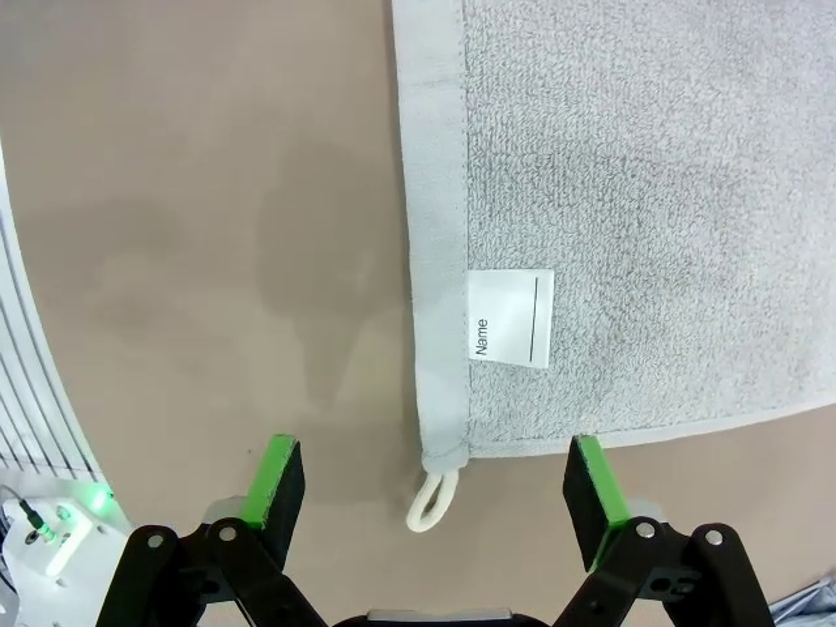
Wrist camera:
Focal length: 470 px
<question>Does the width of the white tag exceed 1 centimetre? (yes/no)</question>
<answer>Yes</answer>
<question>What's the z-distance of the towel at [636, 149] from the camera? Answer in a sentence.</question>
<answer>The towel at [636, 149] appears at a camera distance of 12.7 centimetres.</answer>
